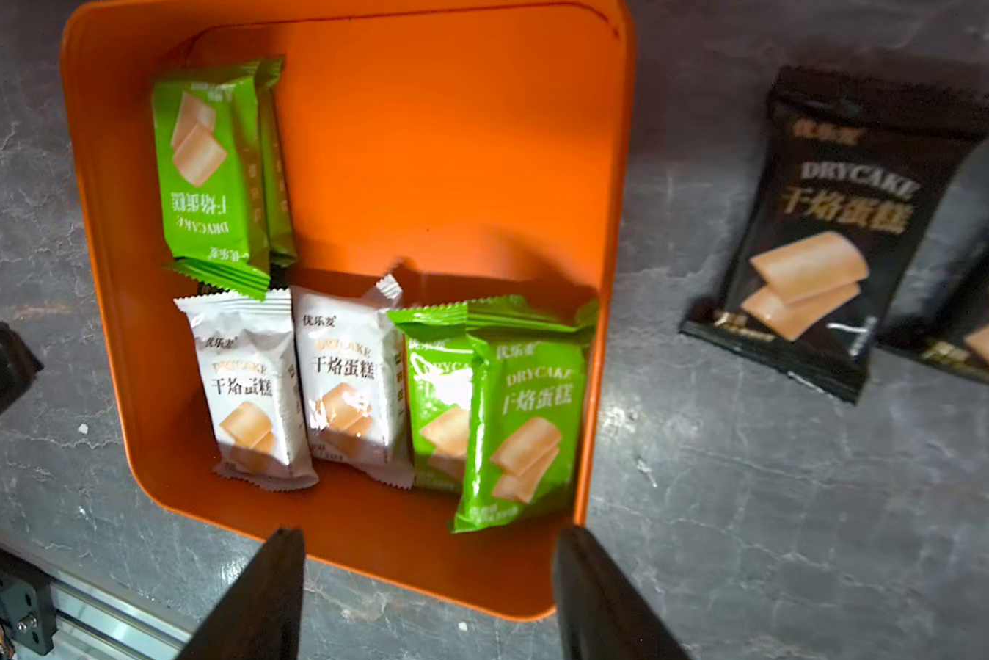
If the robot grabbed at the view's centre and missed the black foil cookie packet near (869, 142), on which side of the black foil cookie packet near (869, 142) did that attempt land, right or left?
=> left
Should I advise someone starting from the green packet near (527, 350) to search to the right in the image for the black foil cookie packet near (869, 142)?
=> yes
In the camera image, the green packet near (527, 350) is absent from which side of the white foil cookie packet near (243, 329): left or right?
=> left
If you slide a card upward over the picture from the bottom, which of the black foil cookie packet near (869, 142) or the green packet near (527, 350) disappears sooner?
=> the green packet
